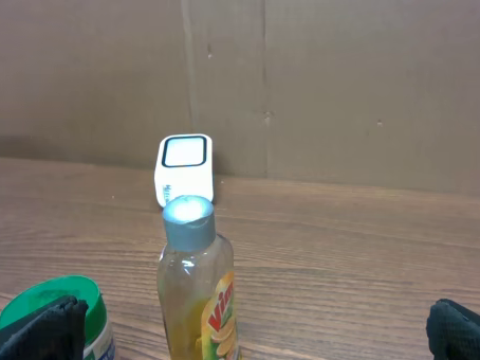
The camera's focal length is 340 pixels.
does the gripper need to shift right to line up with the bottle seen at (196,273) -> No.
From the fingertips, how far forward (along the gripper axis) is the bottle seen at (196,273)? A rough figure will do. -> Approx. 10 cm.
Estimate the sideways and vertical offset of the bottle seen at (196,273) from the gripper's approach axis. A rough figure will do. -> Left 4 cm; down 6 cm.
